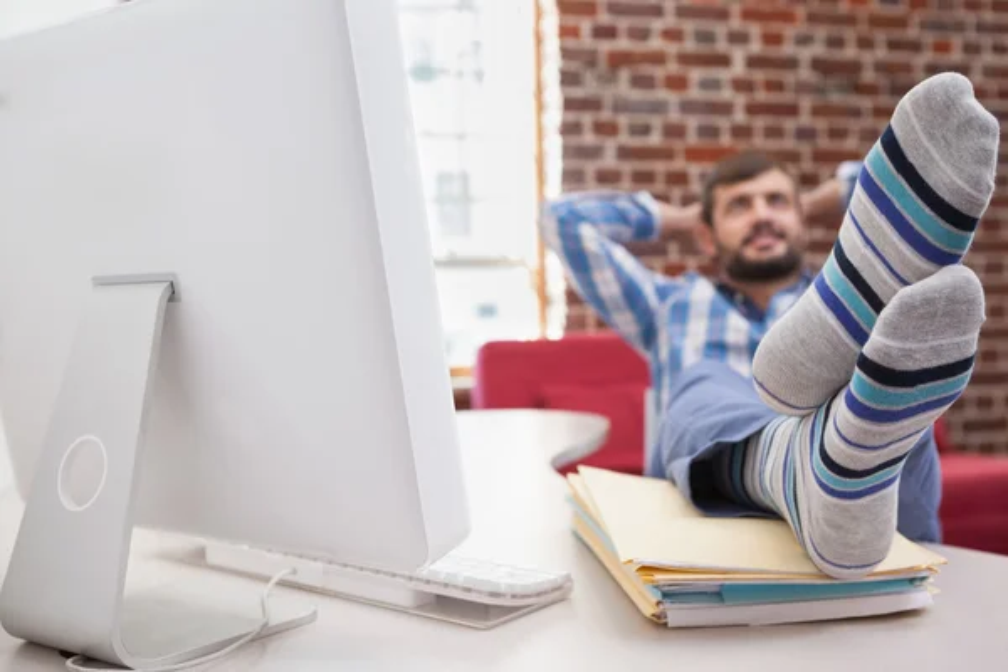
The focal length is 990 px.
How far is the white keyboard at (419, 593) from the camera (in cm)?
74.2
